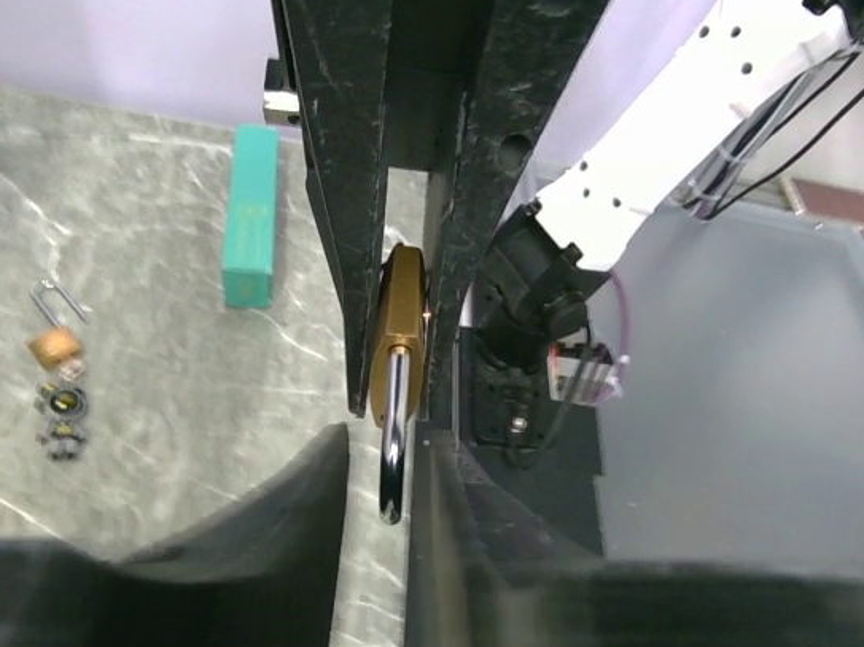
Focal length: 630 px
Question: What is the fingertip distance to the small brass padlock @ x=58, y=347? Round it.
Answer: 17 in away.

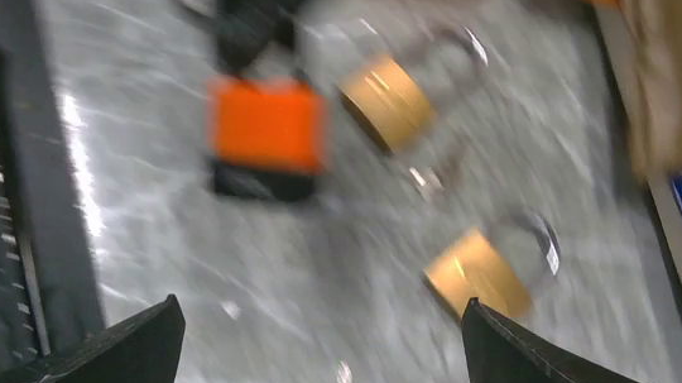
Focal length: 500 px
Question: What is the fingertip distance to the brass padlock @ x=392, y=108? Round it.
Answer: 9 in away.

